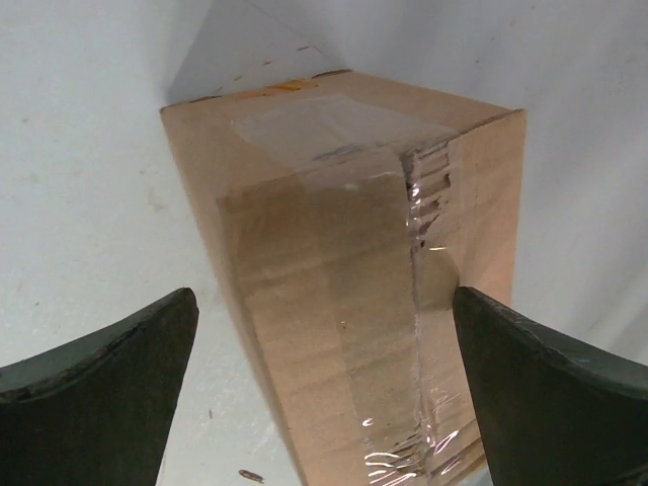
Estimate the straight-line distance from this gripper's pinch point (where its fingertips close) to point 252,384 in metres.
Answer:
0.17

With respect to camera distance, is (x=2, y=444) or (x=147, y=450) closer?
(x=2, y=444)

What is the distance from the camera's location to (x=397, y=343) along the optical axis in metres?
0.14

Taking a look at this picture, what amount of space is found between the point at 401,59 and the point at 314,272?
0.16 meters

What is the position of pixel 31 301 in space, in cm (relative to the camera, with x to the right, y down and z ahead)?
(-14.4, 2.9, 21.5)

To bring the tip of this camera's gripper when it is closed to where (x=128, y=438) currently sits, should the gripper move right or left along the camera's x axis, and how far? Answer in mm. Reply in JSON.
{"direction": "left", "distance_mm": 45}

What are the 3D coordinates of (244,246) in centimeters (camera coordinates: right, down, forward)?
(-2.0, 0.1, 11.0)

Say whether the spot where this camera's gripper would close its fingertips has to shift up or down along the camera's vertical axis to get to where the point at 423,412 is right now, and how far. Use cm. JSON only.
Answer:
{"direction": "down", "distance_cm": 4.6}

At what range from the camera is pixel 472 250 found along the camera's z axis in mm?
144

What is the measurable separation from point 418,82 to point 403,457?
0.624 ft

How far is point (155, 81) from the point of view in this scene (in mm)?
193

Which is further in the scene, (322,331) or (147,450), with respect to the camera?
(322,331)

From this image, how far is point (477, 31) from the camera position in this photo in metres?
0.24

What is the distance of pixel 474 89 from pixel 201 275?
0.19m

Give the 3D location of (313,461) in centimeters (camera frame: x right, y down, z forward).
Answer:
(-0.4, 7.6, 15.1)

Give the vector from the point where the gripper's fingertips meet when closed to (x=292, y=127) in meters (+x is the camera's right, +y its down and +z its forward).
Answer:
(-0.011, -0.058, 0.000)

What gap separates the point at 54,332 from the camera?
227mm

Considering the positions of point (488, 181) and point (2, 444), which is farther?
point (488, 181)

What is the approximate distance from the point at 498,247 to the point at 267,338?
0.280 ft

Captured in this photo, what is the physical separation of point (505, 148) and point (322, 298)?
0.07 m

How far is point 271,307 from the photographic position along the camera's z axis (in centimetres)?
12.0

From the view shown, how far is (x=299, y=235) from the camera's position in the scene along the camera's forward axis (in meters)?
0.12

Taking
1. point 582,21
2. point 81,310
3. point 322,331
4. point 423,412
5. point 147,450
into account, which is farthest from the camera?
point 582,21

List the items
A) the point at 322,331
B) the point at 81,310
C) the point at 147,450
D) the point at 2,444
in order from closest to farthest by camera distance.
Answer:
the point at 2,444 < the point at 147,450 < the point at 322,331 < the point at 81,310

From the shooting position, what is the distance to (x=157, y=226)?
222 mm

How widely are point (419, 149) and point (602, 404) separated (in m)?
0.08

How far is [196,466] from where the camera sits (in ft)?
1.03
